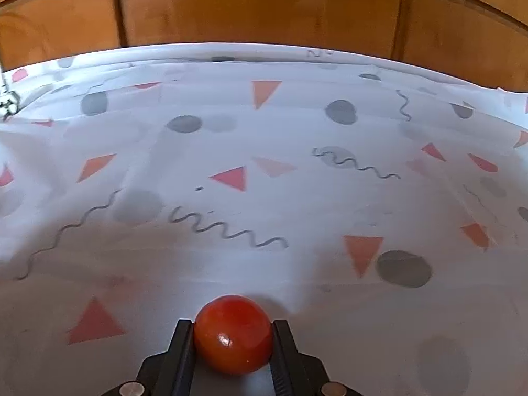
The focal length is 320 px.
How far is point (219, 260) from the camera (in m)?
0.16
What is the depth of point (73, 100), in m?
0.28
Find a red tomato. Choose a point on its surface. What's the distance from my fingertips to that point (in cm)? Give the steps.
Where the fingertips would meet: at (234, 331), depth ≈ 12.9 cm
Red tomato: at (233, 337), depth ≈ 10.9 cm
Forward = object depth − fingertip depth = 10.9 − 12.9 = -2.0 cm
Right of the fingertips ≈ 0.0 cm
Down from the fingertips ≈ -0.4 cm
Distance = √(forward² + right² + down²) = √((-2.0)² + 0.0² + (-0.4)²) = 2.0 cm
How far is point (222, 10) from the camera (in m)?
0.34
